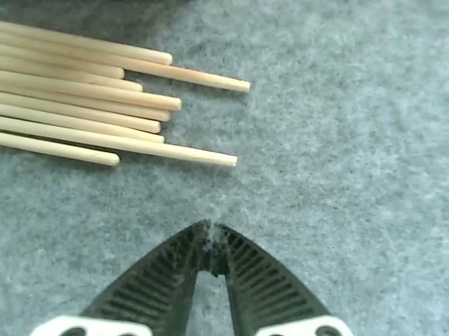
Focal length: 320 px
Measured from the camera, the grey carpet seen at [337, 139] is 6 inches away.
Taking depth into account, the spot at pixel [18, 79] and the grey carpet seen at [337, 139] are 6 inches apart.
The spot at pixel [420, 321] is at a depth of 5 inches.
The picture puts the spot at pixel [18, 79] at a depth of 6 inches.
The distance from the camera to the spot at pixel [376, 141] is 6 inches.
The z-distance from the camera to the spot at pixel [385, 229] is 5 inches.
